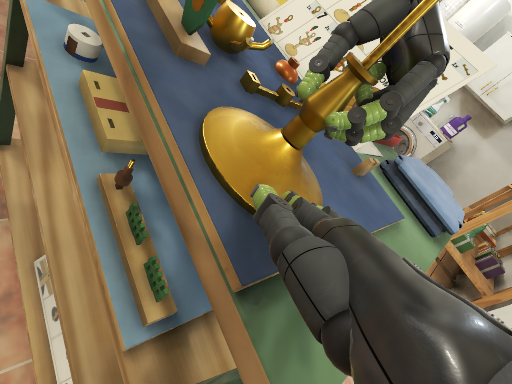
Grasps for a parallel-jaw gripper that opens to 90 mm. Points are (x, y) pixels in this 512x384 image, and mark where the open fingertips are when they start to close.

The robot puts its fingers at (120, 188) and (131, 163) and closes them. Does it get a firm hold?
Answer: Yes

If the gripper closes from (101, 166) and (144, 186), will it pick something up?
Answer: Yes

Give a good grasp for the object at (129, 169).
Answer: [[107, 171], [142, 178]]

